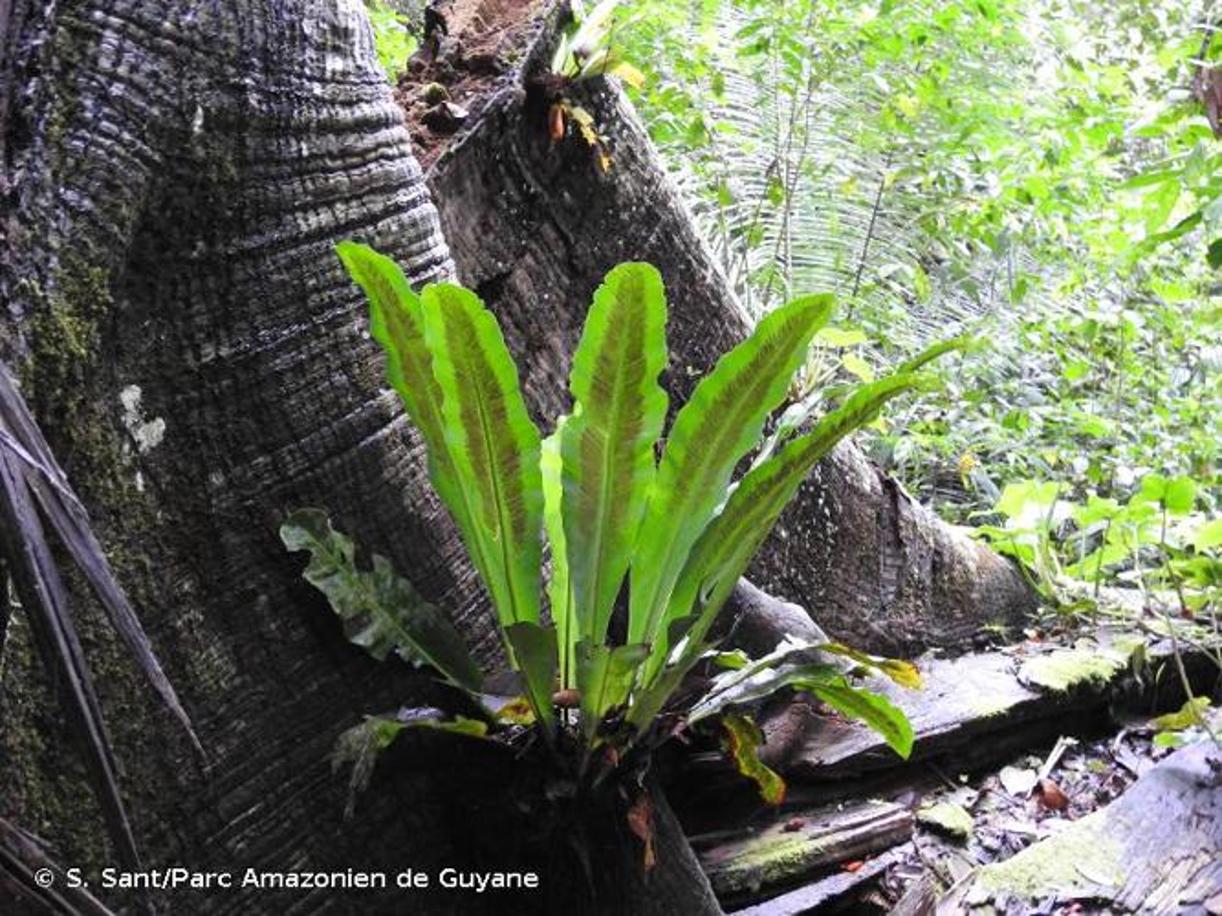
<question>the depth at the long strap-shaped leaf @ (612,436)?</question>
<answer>approximately 2.50 m</answer>
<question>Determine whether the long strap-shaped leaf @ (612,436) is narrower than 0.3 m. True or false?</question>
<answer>true</answer>
